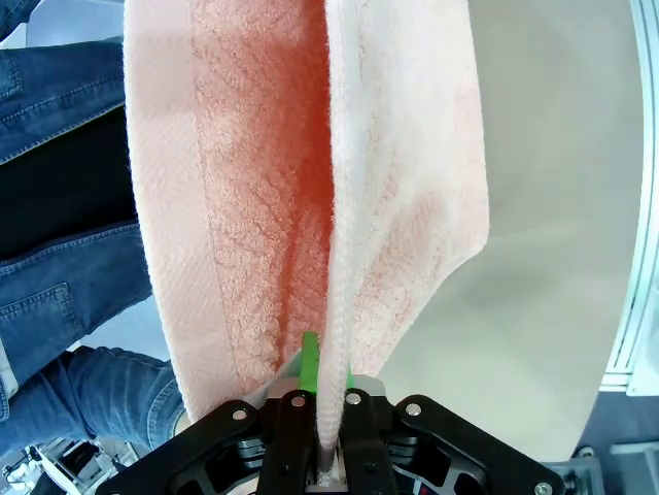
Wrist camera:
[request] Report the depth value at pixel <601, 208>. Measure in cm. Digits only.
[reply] 39.7
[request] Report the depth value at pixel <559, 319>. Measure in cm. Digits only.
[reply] 46.4
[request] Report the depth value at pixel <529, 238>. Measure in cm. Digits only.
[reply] 44.9
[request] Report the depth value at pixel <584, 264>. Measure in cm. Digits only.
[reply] 42.8
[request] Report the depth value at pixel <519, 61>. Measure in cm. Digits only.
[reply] 38.1
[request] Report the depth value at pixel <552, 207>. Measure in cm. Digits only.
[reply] 42.5
